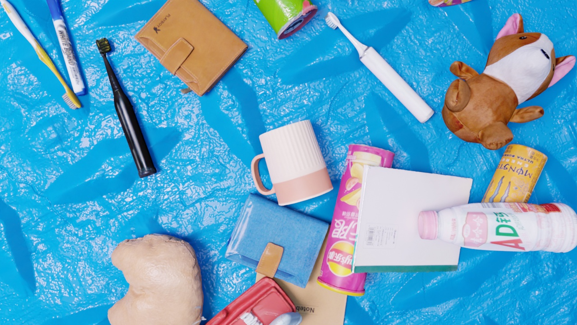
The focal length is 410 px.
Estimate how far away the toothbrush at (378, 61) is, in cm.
63.0
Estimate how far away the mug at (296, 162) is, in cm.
60.8
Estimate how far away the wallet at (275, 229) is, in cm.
61.9
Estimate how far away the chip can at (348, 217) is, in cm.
60.7
